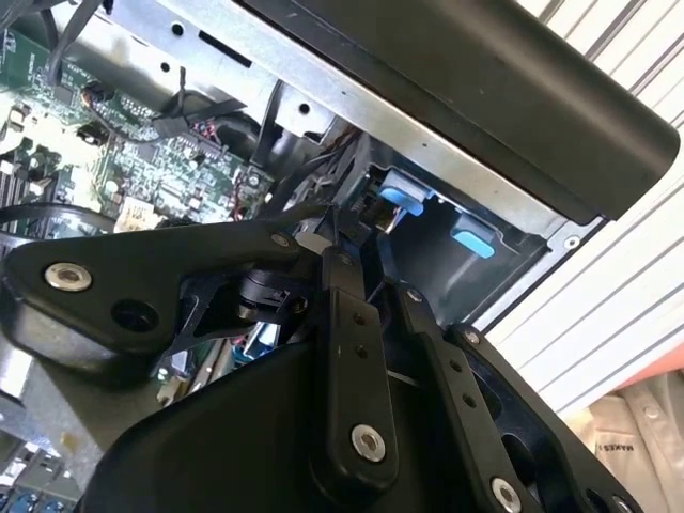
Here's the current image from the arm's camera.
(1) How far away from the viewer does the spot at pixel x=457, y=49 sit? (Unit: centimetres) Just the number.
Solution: 11.2
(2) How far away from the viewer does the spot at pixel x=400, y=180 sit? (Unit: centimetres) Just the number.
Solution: 14.7
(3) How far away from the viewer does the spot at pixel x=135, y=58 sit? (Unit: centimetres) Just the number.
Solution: 26.8
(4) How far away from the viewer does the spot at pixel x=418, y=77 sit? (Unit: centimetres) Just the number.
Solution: 11.5
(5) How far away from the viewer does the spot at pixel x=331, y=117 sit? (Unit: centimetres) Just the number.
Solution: 19.2
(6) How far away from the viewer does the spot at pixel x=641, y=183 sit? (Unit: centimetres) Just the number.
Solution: 12.8
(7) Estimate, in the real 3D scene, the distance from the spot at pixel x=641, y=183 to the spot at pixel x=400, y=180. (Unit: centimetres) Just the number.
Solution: 7.4
